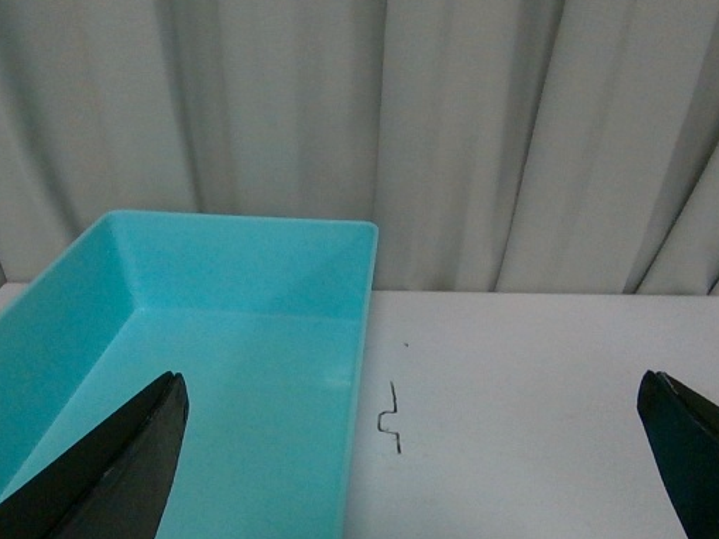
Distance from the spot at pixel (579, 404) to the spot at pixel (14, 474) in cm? 41.6
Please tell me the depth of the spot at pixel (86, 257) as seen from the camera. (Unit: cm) 45.6
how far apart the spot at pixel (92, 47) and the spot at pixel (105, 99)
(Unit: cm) 4.1
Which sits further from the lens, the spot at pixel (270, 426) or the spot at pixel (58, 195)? spot at pixel (58, 195)
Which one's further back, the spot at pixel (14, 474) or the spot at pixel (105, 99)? spot at pixel (105, 99)
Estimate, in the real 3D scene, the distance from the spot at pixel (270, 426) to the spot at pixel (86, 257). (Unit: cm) 20.5
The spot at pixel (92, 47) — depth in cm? 42.4
